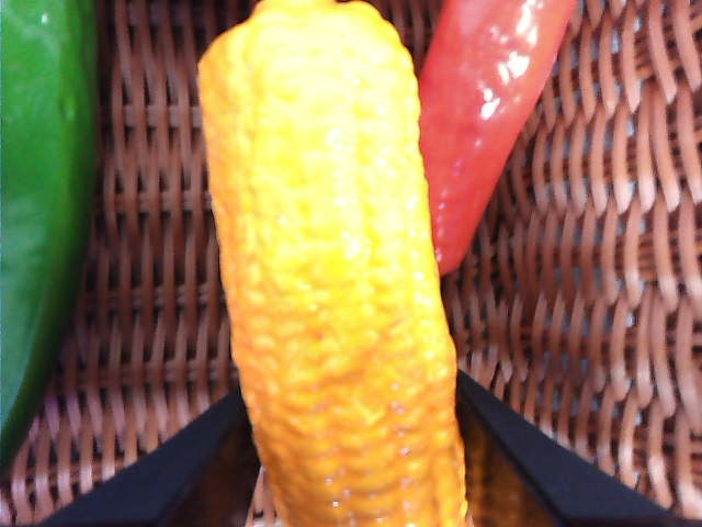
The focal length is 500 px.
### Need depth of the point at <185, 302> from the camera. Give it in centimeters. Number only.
13.2

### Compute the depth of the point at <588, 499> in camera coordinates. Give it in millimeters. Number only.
70

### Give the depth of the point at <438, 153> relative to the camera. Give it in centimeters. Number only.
11.2

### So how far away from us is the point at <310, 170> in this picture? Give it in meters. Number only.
0.086

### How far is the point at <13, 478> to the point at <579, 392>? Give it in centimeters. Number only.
14.5

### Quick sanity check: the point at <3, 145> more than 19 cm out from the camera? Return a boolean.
False

